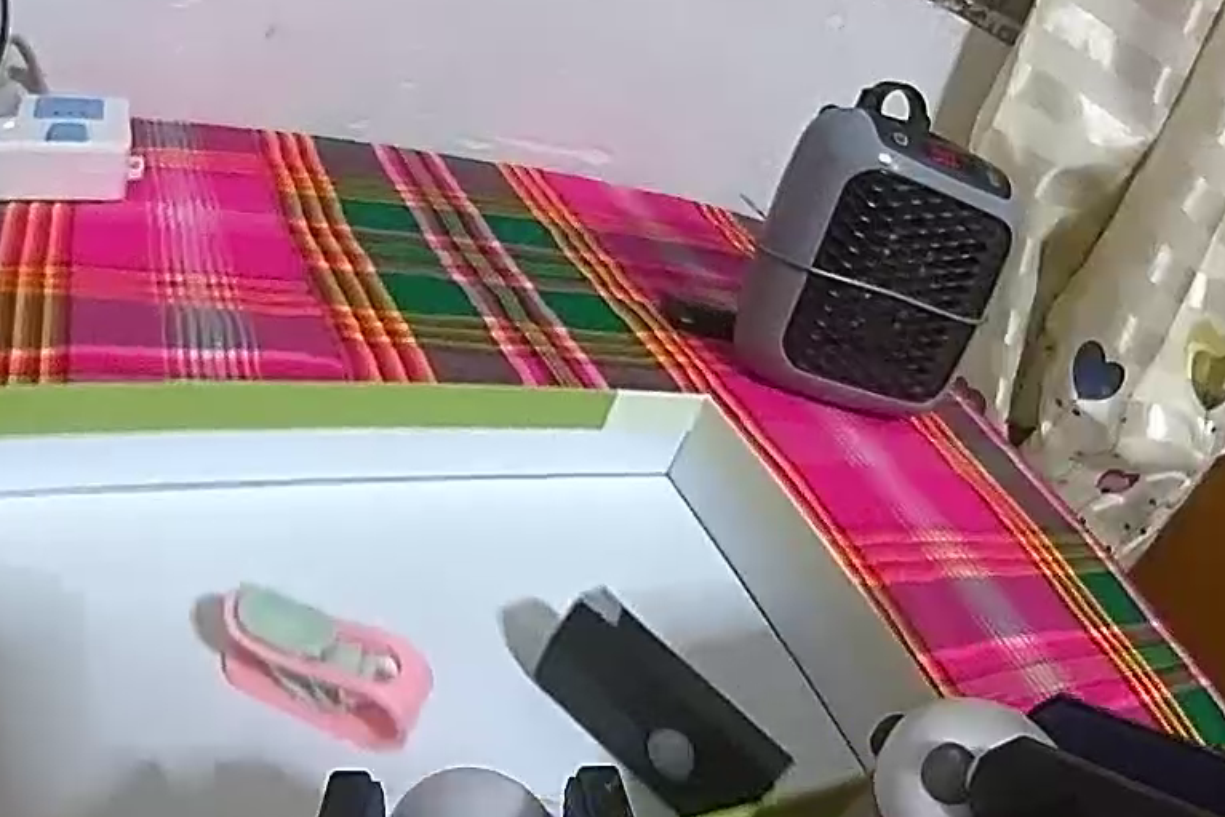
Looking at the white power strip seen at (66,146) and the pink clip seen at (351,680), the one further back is the white power strip.
